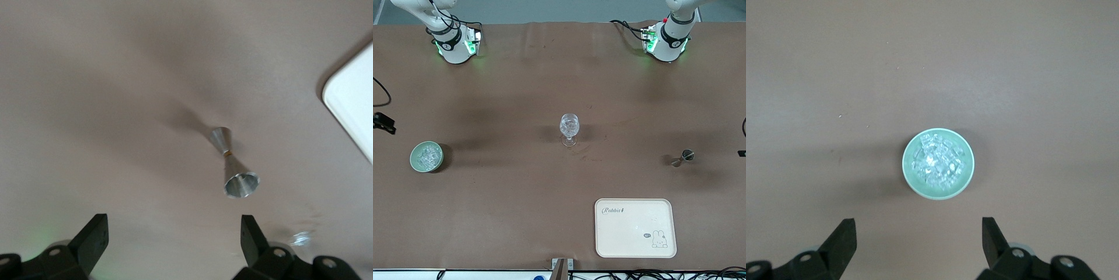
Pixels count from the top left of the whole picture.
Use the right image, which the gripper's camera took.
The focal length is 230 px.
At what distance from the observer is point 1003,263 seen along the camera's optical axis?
98 mm

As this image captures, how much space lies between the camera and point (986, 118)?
0.465 metres

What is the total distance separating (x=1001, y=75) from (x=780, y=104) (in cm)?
45.9

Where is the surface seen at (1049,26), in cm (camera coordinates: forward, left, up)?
(44.6, -23.1, 23.0)

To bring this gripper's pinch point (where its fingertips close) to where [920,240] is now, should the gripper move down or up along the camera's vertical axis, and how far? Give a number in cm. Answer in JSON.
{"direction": "down", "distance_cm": 15.9}

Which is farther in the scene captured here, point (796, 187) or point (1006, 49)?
point (796, 187)

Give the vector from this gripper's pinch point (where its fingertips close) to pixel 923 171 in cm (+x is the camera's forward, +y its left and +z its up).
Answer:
(28.7, 1.1, -0.2)

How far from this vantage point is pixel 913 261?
497mm

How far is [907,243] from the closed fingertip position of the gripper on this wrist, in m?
0.372

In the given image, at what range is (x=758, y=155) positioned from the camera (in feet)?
1.558

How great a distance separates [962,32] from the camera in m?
0.448

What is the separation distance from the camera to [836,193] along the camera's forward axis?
48.3cm

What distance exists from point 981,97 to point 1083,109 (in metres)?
0.215

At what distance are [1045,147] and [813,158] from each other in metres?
0.490

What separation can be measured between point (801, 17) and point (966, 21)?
0.330 m

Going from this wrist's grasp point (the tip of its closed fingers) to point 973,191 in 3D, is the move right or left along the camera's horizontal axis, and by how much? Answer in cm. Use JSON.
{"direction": "right", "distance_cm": 9.6}

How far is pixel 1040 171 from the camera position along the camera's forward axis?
476 mm

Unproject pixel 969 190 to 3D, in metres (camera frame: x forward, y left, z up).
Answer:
(0.481, -0.077, -0.105)

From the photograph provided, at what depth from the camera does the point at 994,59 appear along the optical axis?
0.453 metres

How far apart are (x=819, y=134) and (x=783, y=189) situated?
0.145m

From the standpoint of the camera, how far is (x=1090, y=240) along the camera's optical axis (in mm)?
491

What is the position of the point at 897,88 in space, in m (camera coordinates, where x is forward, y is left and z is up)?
(0.460, 0.073, 0.107)

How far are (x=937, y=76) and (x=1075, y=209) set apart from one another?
409 millimetres
